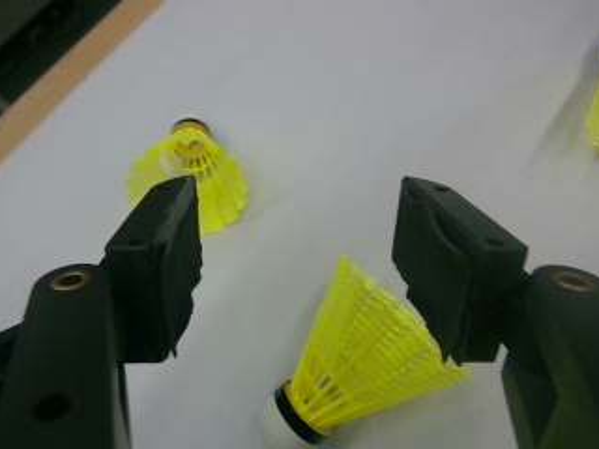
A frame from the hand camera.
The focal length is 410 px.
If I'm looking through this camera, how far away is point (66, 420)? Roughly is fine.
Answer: The distance from the camera to point (66, 420) comes out to 5 cm.
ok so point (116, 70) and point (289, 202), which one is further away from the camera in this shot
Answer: Of point (116, 70) and point (289, 202), the more remote from the camera is point (116, 70).
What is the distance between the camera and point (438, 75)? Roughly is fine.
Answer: Point (438, 75) lies at roughly 26 cm from the camera.
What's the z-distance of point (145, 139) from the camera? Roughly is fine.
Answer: From the lens, point (145, 139) is about 29 cm away.
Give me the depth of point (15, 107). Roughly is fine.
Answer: Point (15, 107) is at a depth of 39 cm.
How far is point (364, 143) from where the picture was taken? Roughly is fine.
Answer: The z-distance from the camera to point (364, 143) is 25 cm.
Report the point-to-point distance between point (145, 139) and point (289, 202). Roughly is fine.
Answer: Point (145, 139) and point (289, 202) are 13 cm apart.
